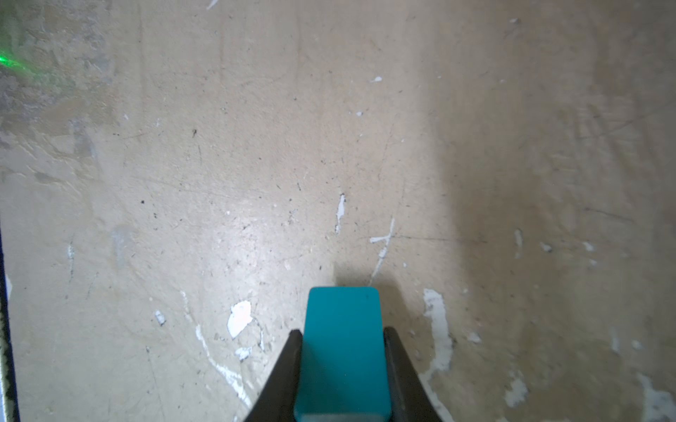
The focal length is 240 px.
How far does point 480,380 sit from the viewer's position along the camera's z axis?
0.11m

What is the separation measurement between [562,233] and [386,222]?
8.6 cm

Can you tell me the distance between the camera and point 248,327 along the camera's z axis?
0.12 meters

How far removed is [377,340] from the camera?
0.09m

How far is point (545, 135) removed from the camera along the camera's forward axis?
4.73 inches

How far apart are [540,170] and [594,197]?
0.03 metres

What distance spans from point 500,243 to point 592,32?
0.11 m

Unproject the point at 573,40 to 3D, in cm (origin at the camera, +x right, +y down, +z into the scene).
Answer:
(12.3, -8.2, 12.3)

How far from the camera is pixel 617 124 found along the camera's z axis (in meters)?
0.12

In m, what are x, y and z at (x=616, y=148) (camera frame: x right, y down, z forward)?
(0.139, -0.029, 0.118)

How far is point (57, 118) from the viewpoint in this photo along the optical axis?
0.14 meters

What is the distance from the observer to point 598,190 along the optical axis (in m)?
0.12

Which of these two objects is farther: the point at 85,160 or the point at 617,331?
the point at 85,160

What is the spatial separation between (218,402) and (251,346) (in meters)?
0.03

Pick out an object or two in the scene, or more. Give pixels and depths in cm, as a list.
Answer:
- teal block (342, 358): 8.1 cm

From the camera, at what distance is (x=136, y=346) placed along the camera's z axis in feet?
0.41
